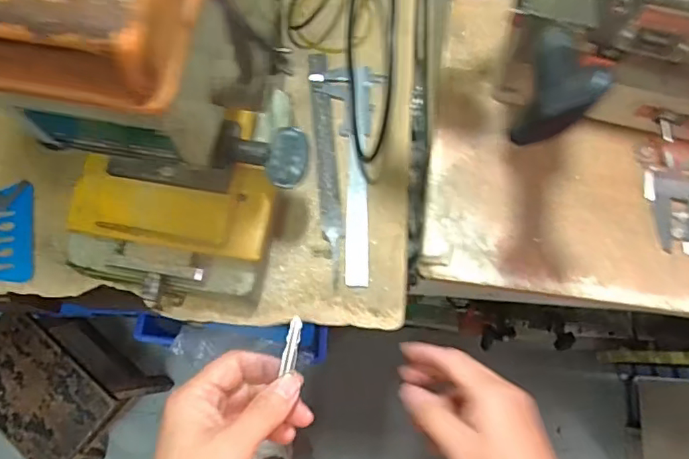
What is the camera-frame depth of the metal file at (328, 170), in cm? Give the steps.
Opposite edges: (318, 53), (334, 261)
Physical size across the line of sight ≈ 21.0 cm
Size in the image = √((334 - 318)² + (261 - 53)²) = 209 px
Focal length ≈ 530 px
Distance from the camera = focal length · physical size / size in the image = 530 · 21.0 / 209 = 53.3 cm
